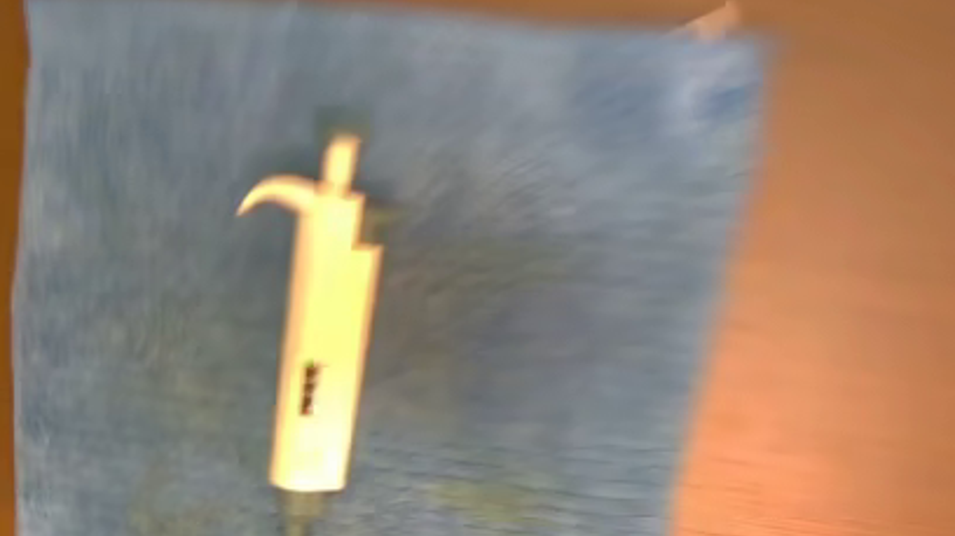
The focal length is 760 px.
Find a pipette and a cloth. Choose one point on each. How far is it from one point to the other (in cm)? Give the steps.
Pipette: at (321, 363), depth ≈ 30.0 cm
Cloth: at (567, 387), depth ≈ 31.3 cm
Gap across the image ≈ 10.0 cm
Depth gap = 31.3 − 30.0 = 1.3 cm
Straight-line distance = √(gap across the image² + depth gap²) = √(10.0² + 1.3²) = 10.1 cm
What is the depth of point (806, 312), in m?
0.301
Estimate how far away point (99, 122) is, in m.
0.316
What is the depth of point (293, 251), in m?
0.316
